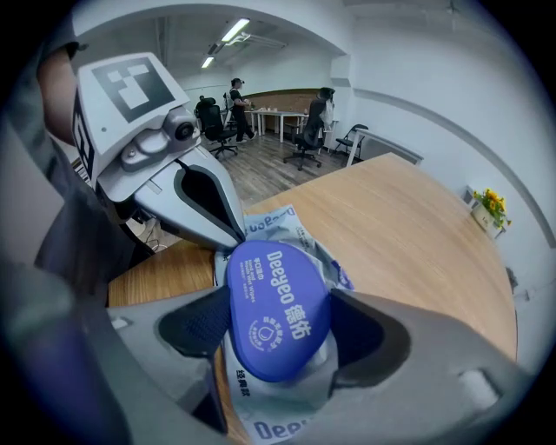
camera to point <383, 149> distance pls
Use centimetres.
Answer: 189.2 cm
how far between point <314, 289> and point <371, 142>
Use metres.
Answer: 3.059 m
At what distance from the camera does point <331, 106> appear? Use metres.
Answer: 1.280 m
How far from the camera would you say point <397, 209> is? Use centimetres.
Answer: 20.9 cm
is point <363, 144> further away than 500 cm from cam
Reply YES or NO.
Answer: NO
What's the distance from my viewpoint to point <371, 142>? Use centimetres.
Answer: 200.5 cm
